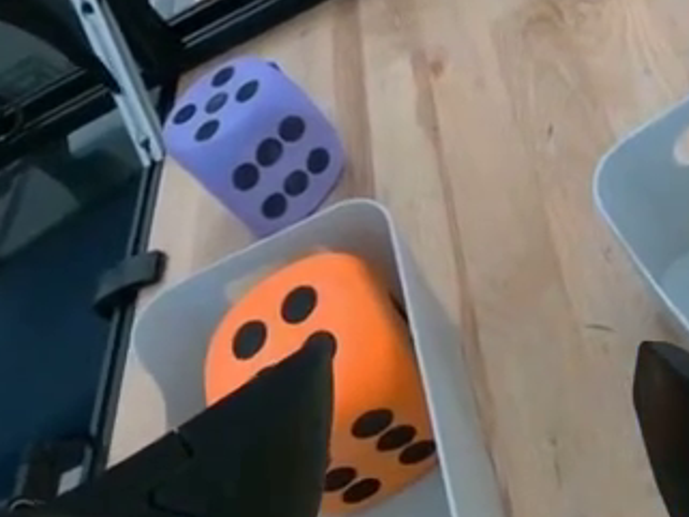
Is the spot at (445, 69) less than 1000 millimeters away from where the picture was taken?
Yes.
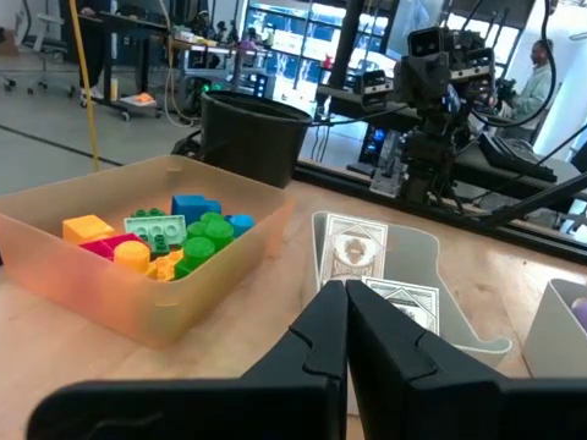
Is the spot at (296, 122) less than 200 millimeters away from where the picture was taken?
No.
